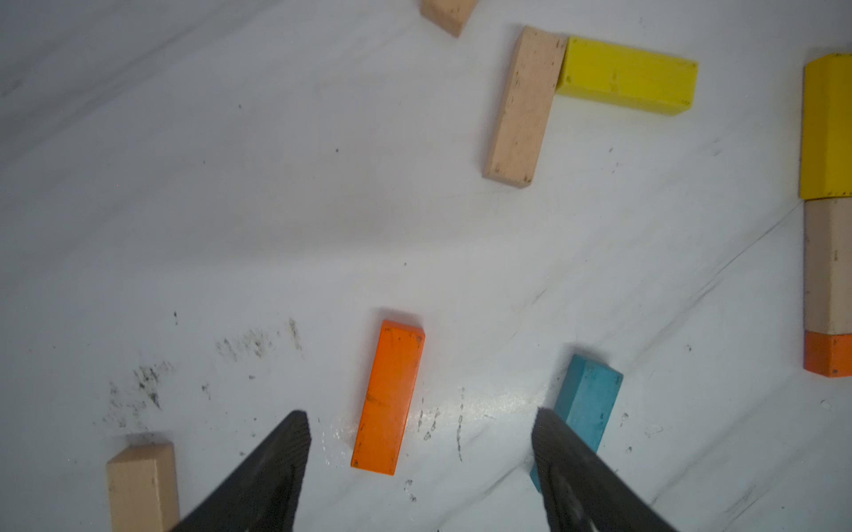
- Is the teal block at (x=588, y=404) inside 40 centimetres of the manipulator's finger tips?
= yep
- In this picture, the loose orange block at (x=389, y=396) is left of the gripper or right?
= left
- How deep is the loose orange block at (x=389, y=396) relative to the fingertips, in the gripper's pointing direction, in cm? Roughly is fine. Digits only.
= 7
